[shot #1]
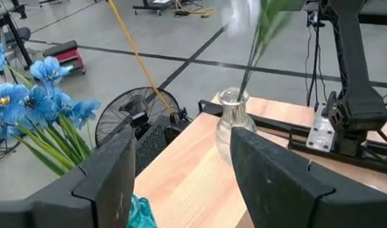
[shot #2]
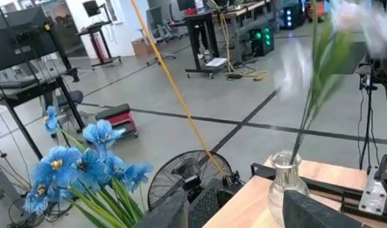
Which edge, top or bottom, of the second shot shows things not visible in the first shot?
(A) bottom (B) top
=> (B)
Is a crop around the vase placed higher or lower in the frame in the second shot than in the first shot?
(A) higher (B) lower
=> (B)
